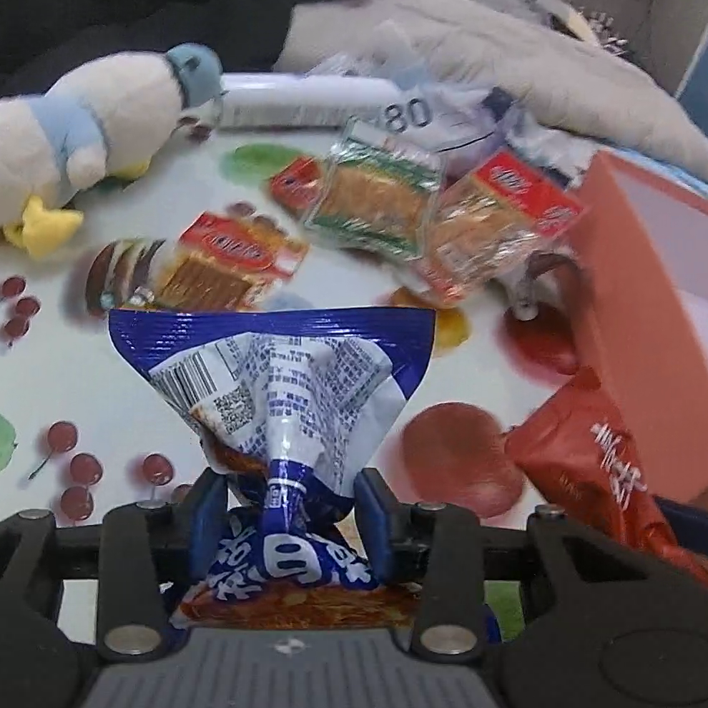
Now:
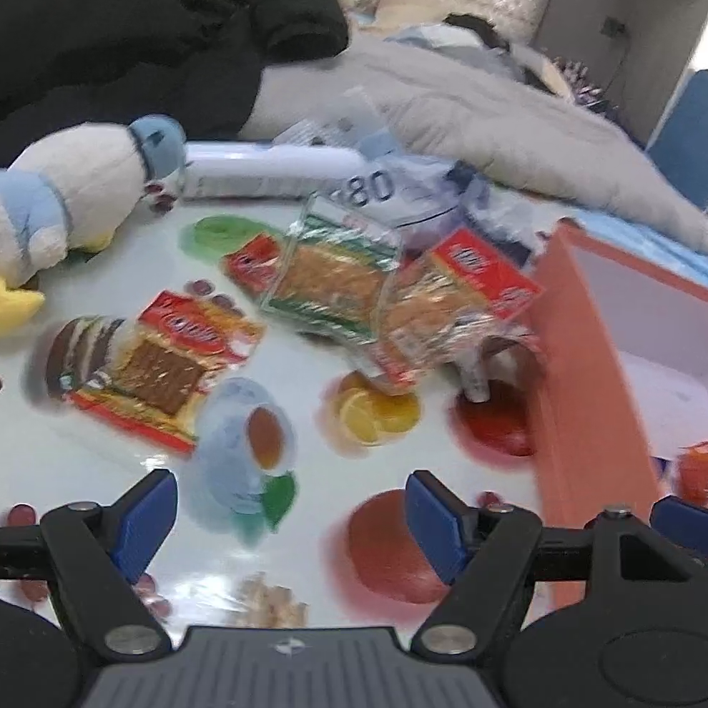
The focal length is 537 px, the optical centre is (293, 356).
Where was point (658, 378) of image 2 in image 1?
[698, 309]
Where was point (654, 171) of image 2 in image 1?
[685, 116]
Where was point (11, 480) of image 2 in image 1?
[50, 398]
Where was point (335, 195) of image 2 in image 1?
[372, 121]
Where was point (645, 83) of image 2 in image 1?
[671, 33]
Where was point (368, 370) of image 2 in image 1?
[415, 286]
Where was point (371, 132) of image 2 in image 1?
[404, 66]
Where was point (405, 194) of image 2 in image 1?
[443, 120]
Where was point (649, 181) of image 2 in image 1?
[681, 124]
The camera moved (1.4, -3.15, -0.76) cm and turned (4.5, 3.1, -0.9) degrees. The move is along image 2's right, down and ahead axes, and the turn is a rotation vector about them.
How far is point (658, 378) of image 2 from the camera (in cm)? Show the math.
Same point in image 1: (698, 309)
Lens distortion: too large to triangulate
Estimated depth ~ 51.1 cm
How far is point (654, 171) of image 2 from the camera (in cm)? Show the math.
Same point in image 1: (685, 116)
Lens distortion: too large to triangulate
Estimated depth ~ 90.5 cm
